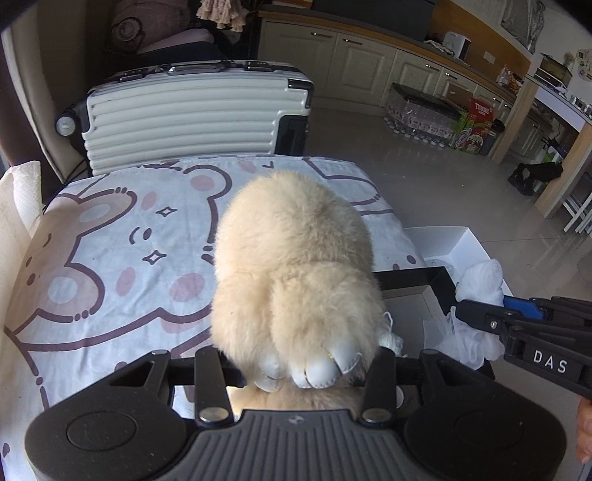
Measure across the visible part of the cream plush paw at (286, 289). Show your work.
Actual size ~ 6.5 cm
Edge pixels: (218, 287), (381, 294)
Size in pixels = sqrt((381 - 218)**2 + (294 - 287)**2) = 163 px
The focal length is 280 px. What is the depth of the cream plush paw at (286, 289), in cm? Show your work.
Distance from the camera = focal length * actual size / size in pixels = 280 * 6.5 / 163 = 11.2 cm
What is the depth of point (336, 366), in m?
0.087
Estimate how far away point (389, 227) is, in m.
0.490
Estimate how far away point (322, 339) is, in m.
0.087
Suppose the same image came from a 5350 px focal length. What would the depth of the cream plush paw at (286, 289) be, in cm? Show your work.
Distance from the camera = focal length * actual size / size in pixels = 5350 * 6.5 / 163 = 213.3 cm
